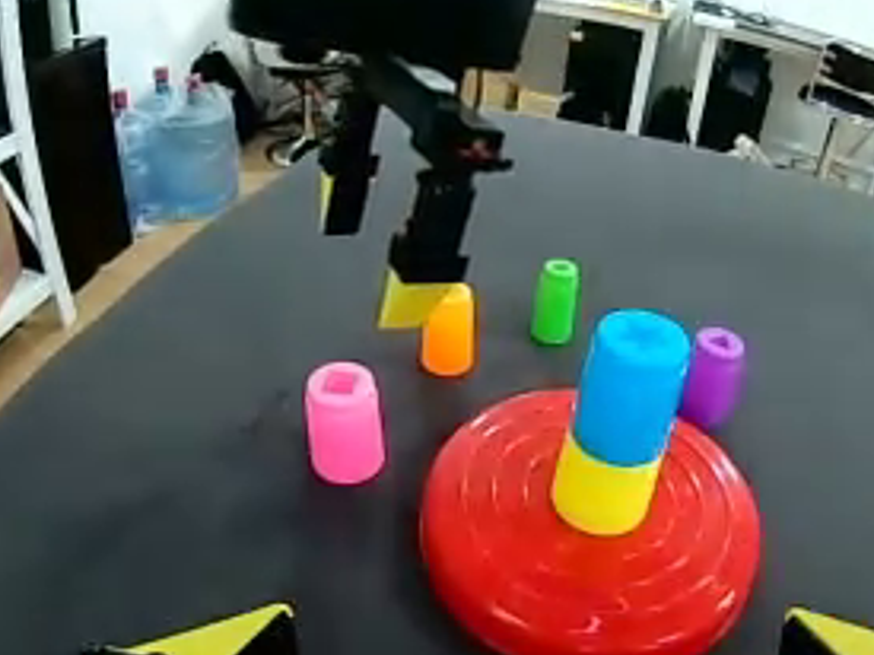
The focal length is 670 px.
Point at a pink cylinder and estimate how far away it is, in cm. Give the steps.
Pixel: (348, 430)
Edges: (338, 363), (350, 483)
Size in the image = √((350 − 338)² + (483 − 363)²) = 121 px
True size ≈ 6.3 cm
Depth = focal length × true size / size in the image = 670 × 6.3 / 121 = 34.9 cm
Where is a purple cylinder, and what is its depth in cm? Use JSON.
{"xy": [719, 351], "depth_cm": 38.4}
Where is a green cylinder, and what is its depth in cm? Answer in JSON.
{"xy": [557, 287], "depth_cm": 44.2}
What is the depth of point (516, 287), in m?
0.522
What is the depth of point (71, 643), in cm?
23.4
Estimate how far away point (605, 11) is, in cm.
218.0
